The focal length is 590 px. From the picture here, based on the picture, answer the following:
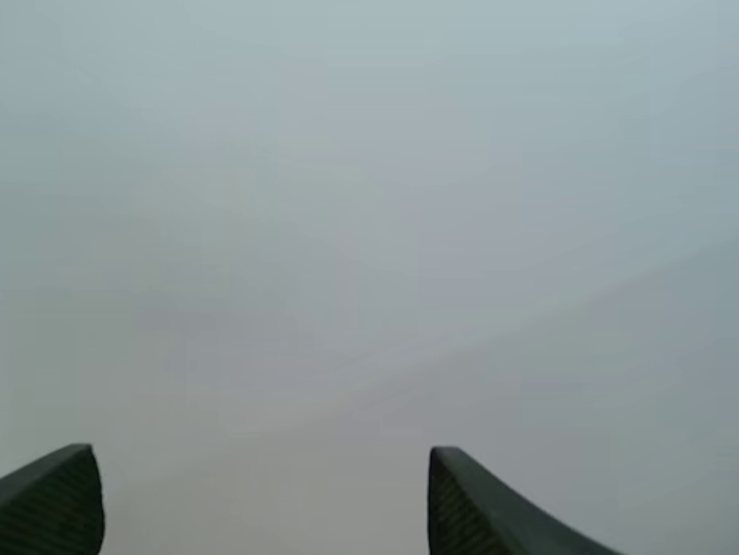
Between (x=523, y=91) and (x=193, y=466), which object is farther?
(x=193, y=466)

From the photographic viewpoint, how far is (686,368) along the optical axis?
371 millimetres

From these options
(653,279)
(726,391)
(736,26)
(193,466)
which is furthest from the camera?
(193,466)

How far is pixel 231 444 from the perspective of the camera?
0.399 meters

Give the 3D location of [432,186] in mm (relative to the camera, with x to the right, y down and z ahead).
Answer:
(34, -50, 330)

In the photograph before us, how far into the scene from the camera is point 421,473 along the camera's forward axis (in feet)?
1.327

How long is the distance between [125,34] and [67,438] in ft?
0.902

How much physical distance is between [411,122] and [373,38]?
1.79 inches

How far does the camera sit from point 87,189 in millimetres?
334

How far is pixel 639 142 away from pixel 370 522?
0.304 metres

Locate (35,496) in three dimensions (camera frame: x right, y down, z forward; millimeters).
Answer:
(-53, 35, 87)

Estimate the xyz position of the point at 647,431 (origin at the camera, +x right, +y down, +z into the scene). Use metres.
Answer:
(0.180, 0.100, 0.389)

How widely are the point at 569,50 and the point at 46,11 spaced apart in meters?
0.267

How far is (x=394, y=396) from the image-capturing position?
382 mm

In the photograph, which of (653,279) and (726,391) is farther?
(726,391)

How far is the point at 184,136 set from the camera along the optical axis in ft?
1.056

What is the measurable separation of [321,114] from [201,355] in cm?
16.9

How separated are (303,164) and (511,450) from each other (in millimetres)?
232

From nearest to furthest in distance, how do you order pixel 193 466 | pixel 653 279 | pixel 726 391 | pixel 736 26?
pixel 736 26, pixel 653 279, pixel 726 391, pixel 193 466

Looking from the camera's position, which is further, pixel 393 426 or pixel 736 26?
pixel 393 426

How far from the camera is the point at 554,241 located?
341 mm

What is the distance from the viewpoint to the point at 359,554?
1.424ft

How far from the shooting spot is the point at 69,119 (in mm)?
319
